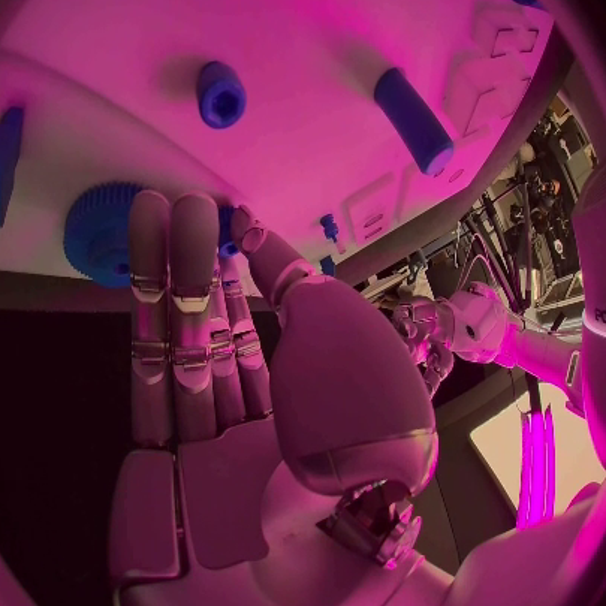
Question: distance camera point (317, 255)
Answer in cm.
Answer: 25.3 cm

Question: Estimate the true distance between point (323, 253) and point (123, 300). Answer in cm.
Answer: 23.0 cm

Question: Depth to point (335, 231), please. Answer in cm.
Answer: 17.6 cm

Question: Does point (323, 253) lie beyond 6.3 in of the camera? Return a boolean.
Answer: True

